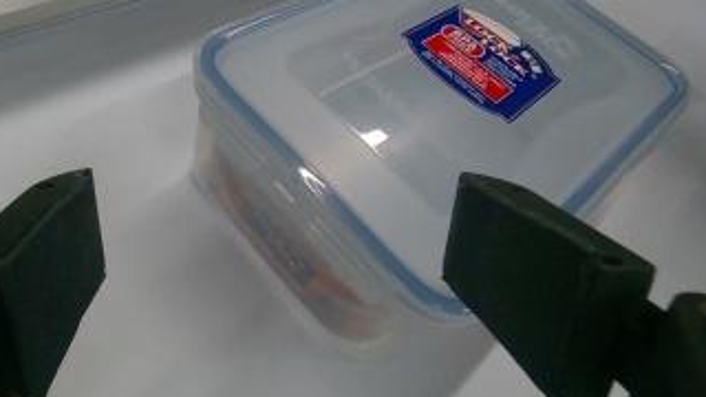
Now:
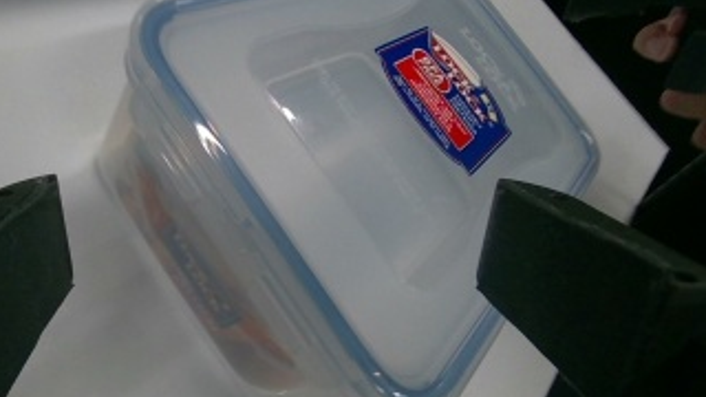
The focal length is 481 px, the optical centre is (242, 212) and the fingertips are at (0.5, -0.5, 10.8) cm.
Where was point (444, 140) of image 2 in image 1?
[479, 96]
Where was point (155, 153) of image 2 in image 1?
[224, 145]
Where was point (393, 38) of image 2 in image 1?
[421, 21]
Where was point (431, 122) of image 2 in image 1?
[463, 83]
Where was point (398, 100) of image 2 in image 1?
[429, 72]
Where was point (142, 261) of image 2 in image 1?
[234, 243]
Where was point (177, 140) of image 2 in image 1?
[235, 129]
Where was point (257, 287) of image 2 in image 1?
[313, 233]
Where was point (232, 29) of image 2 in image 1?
[273, 44]
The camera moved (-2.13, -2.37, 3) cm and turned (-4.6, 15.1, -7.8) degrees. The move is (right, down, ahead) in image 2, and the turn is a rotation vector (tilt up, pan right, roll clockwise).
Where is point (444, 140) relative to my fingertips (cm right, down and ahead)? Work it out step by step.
Match in image 1: (479, 96)
Lens distortion: small
Corrected for the turn = (479, 96) rotated by (4.6, -15.1, 7.8) degrees = (354, 90)
Shift in x = 354 - 444 = -90 px
Pixels from centre = 354 - 242 = 112 px
Depth = (focal length * move right - pixels from centre * move ahead) / shift = (481 * (-2.13) - 112 * 3) / (-90) = (-1024.53 - 336) / (-90) = -1360.53 / (-90) = 15.1 cm
Right of the camera = (x - centre x) * depth / focal length = (444 - 242) * 15.1 / 481 = 6.3 cm
Down from the camera = (y - centre y) * depth / focal length = (140 - 212) * 15.1 / 481 = -2.3 cm
From the fingertips = (right, down, depth) - fingertips = (6.3, -2.3, 15.1) - (0.5, -0.5, 10.8) = (5.8, -1.8, 4.3) cm
Between the fingers? no
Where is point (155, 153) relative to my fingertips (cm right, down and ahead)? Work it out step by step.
Match in image 1: (224, 145)
Lens distortion: small
Corrected for the turn = (224, 145) rotated by (4.6, -15.1, 7.8) degrees = (105, 90)
Shift in y = 90 - 153 = -63 px
Pixels from centre = 90 - 212 = -122 px
Depth = (focal length * move down - pixels from centre * move ahead) / shift = (481 * (-2.37) - (-122) * 3) / (-63) = (-1139.97 - (-366)) / (-63) = -773.97 / (-63) = 12.3 cm
Right of the camera = (x - centre x) * depth / focal length = (155 - 242) * 12.3 / 481 = -2.2 cm
Down from the camera = (y - centre y) * depth / focal length = (153 - 212) * 12.3 / 481 = -1.5 cm
From the fingertips = (right, down, depth) - fingertips = (-2.2, -1.5, 12.3) - (0.5, -0.5, 10.8) = (-2.7, -1.0, 1.5) cm
Between the fingers? no
